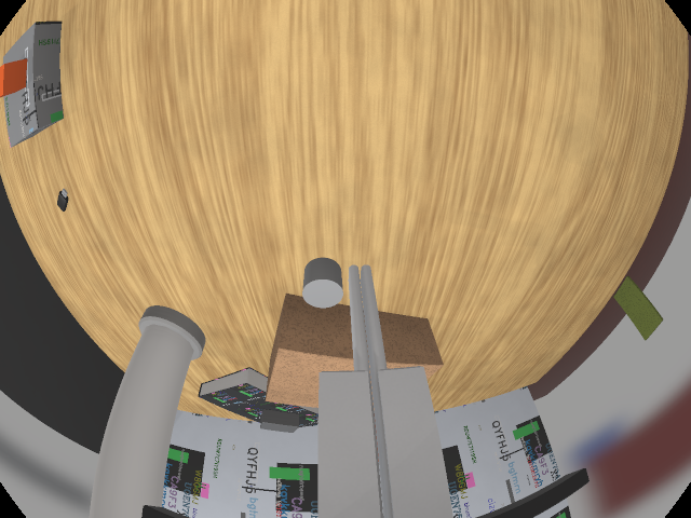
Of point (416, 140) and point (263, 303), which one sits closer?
point (416, 140)

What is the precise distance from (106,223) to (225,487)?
0.604 metres

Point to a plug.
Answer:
(64, 200)

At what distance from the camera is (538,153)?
6.25 inches

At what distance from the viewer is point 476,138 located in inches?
6.07

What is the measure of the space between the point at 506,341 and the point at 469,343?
0.269ft

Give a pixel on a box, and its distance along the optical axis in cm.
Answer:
(332, 348), 20.1 cm

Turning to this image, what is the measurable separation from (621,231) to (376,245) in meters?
0.380

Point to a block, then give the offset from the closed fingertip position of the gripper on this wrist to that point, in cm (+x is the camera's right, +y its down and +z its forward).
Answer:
[280, 421], offset (-11.3, 25.9, 23.5)

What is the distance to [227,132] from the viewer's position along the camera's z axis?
14.3 centimetres

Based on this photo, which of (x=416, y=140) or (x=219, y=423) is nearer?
(x=416, y=140)

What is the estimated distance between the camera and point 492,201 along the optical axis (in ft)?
0.611

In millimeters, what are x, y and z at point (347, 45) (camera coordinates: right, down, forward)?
(1, -127, 116)

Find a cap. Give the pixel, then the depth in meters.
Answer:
(323, 283), 0.191 meters

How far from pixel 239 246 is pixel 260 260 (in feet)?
0.073

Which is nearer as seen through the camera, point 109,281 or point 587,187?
point 587,187

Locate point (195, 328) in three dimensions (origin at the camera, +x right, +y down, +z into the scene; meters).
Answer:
(-0.173, 0.081, 0.254)

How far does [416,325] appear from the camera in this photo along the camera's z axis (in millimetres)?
256

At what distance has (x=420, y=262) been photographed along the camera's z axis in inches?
8.71

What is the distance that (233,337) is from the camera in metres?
0.274

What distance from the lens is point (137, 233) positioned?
18.0cm

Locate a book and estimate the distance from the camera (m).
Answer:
(251, 397), 0.329 m
